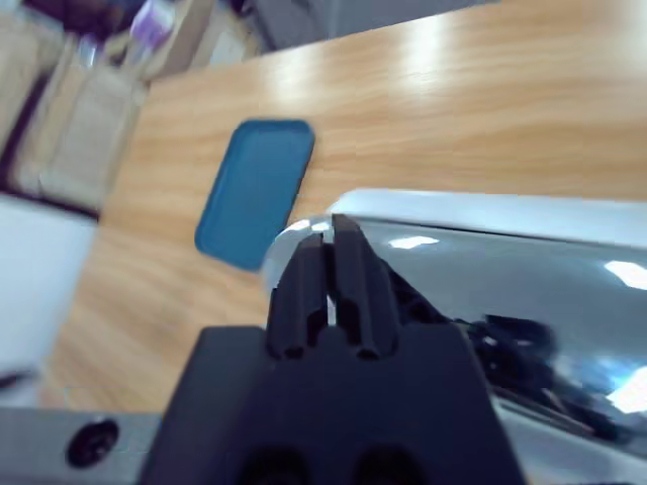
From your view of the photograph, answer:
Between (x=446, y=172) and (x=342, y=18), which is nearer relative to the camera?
(x=446, y=172)

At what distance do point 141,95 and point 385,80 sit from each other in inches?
35.83

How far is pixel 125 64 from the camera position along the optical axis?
1.029 m

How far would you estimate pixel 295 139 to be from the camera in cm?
42.8

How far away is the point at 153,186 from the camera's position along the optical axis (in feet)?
1.926

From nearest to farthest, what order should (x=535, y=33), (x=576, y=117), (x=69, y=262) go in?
(x=576, y=117) < (x=535, y=33) < (x=69, y=262)

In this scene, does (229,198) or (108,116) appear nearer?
(229,198)

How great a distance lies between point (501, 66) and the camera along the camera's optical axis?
0.309 m

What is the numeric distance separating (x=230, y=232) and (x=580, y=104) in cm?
43.4

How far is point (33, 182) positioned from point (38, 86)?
29.0 cm

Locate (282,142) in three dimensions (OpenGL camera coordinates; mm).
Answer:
(-72, 167, -440)

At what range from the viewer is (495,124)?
0.990 ft

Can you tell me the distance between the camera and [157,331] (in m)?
0.489

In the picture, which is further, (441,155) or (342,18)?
(342,18)

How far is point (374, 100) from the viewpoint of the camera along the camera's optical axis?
1.243 feet

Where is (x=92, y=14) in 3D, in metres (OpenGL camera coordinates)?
(-1.009, 1.021, -1.206)

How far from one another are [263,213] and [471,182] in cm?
27.0

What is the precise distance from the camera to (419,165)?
33.3cm

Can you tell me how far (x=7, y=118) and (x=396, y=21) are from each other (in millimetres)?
1438

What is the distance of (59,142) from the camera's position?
779 millimetres

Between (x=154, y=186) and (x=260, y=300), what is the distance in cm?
36.8

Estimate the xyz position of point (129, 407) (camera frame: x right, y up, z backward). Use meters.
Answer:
(-0.326, -0.244, -0.479)

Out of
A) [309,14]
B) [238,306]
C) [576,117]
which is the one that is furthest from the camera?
[309,14]
